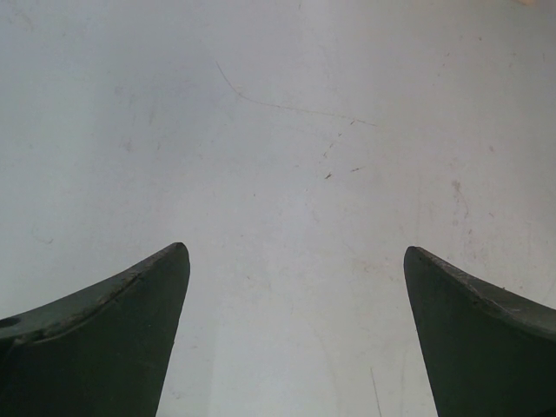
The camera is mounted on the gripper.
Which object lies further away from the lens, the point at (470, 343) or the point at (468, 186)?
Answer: the point at (468, 186)
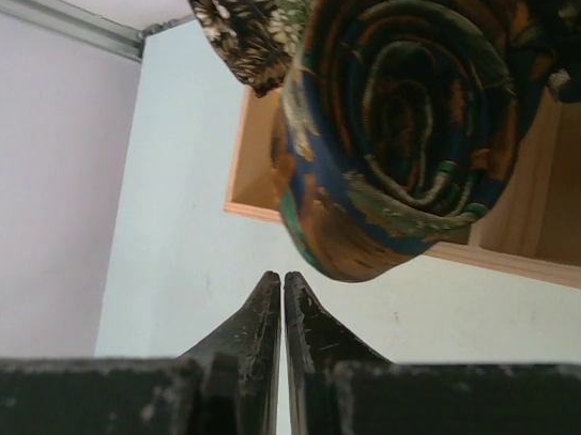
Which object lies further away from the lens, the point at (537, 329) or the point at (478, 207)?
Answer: the point at (537, 329)
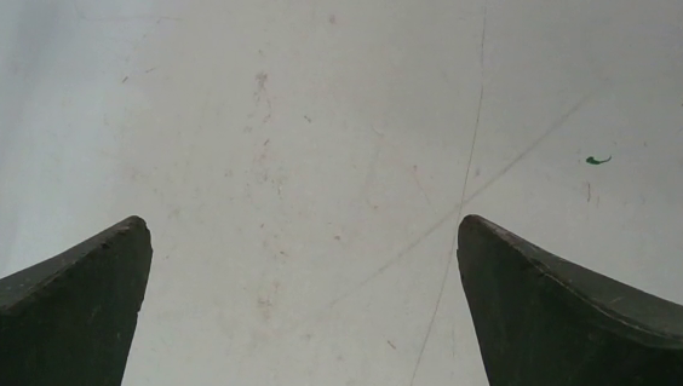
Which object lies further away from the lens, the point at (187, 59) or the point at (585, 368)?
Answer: the point at (187, 59)
